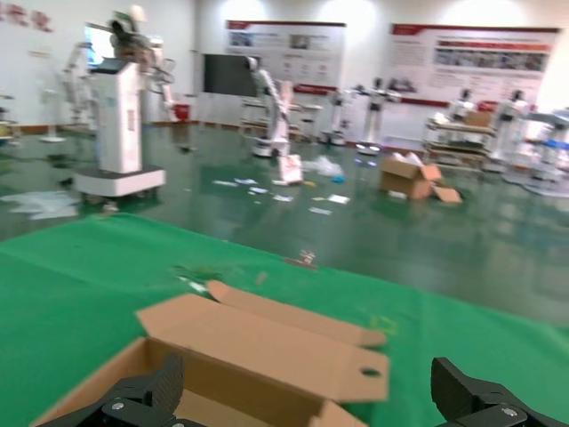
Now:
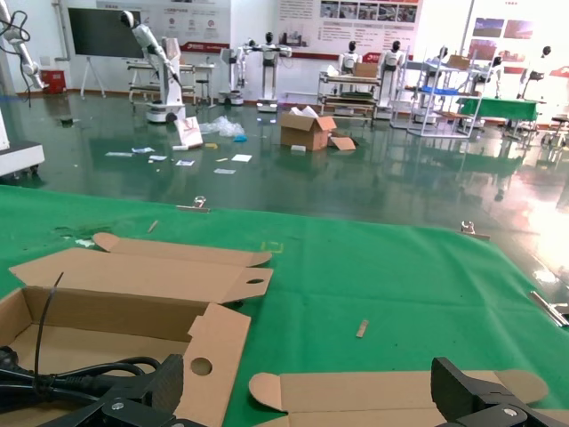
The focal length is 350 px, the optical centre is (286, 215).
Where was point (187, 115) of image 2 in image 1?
[290, 152]
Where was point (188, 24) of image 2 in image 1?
[302, 68]
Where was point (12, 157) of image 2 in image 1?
[140, 179]
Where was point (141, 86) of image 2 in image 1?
[252, 122]
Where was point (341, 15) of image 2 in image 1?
[456, 63]
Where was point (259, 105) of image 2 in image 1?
[359, 147]
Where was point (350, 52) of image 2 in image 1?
[462, 99]
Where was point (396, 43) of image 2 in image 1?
[517, 92]
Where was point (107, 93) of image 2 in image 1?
[222, 126]
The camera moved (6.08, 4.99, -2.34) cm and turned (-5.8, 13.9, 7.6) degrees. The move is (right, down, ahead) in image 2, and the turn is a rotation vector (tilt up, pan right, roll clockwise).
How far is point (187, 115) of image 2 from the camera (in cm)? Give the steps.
Match in image 1: (290, 152)
Lens distortion: small
Without the rotation = (290, 152) rotated by (5.8, -13.9, -7.6) degrees = (191, 118)
Shift in x = 191 - 187 = 4 px, too small to triangulate
Estimated depth ≈ 511.3 cm
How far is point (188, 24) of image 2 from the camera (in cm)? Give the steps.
Match in image 1: (302, 68)
Lens distortion: small
Without the rotation = (302, 68) rotated by (5.8, -13.9, -7.6) degrees = (191, 25)
Shift in x = 191 - 188 = 3 px, too small to triangulate
Estimated depth ≈ 544.2 cm
